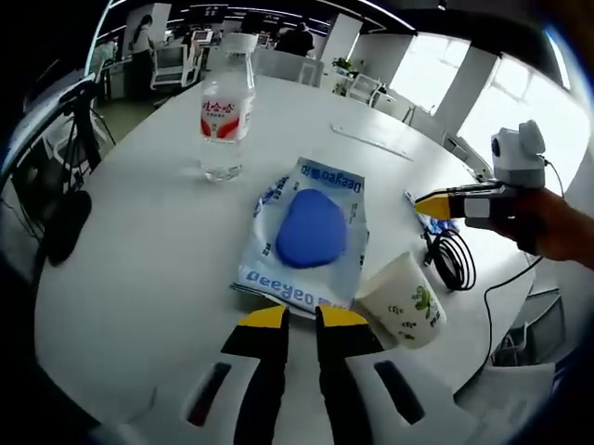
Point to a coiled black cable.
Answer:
[451, 260]

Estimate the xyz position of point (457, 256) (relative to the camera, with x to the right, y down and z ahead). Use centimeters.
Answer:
(29.6, 6.8, 28.8)

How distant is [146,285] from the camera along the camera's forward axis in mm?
124

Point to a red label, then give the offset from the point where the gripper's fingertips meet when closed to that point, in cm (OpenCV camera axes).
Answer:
[225,116], offset (-7.2, -15.2, 3.6)

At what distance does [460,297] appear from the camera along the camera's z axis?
224 mm

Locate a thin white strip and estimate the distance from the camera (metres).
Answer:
(371, 138), 0.513 metres

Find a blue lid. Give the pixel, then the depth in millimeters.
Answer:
(311,233), 204 millimeters

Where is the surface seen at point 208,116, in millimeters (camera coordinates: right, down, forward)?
(-94, -104, 158)

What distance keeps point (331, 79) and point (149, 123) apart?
3.068m

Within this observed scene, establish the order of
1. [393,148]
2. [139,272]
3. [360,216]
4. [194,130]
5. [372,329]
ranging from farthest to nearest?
[393,148] > [194,130] > [360,216] > [372,329] > [139,272]

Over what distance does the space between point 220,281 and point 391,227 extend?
23.8 centimetres

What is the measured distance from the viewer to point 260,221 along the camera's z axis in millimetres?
200

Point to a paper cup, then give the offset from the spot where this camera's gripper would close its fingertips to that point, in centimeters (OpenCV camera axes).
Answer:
[404,300], offset (8.4, 1.4, 1.0)

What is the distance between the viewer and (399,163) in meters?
0.461

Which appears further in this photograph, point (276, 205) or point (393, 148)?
point (393, 148)

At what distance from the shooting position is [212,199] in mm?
206

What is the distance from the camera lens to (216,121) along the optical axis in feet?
0.534

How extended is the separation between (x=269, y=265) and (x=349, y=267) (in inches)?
3.21

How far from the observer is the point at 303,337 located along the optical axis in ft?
0.470

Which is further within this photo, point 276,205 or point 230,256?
point 276,205

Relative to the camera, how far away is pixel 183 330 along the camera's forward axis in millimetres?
115

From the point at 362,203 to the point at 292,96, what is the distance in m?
0.529

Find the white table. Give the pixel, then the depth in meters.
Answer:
[138, 250], 0.139 meters
